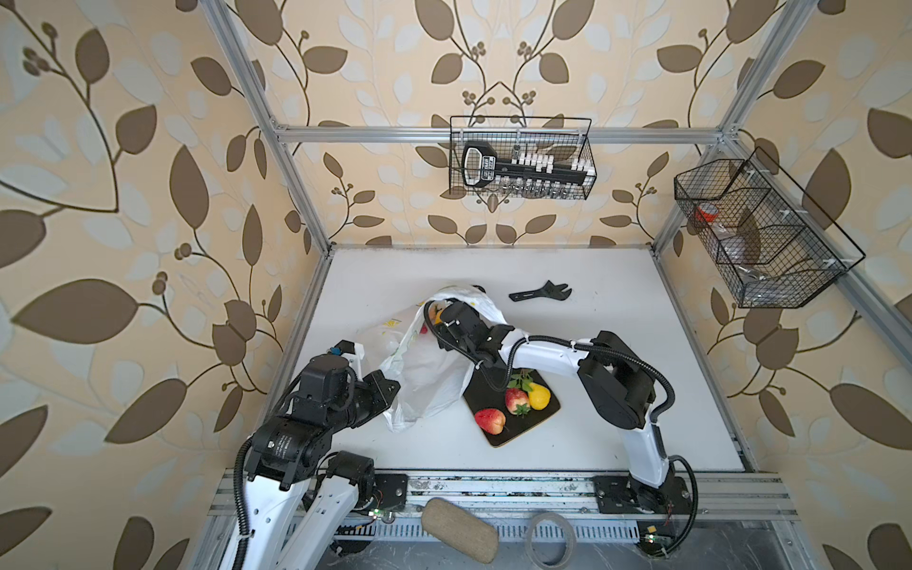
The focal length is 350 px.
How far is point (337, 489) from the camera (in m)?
0.623
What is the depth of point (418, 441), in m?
1.087
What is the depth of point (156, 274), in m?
0.614
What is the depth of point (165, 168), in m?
0.642
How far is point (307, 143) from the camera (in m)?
0.982
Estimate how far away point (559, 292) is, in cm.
109.4
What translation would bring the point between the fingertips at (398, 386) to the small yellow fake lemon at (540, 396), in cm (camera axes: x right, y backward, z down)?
31.3, -14.2, 6.6
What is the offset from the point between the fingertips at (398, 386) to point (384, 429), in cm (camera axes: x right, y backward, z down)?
-1.2, 6.4, 5.8
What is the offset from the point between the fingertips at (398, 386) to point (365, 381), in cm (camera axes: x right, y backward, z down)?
-3.8, 9.2, -3.7
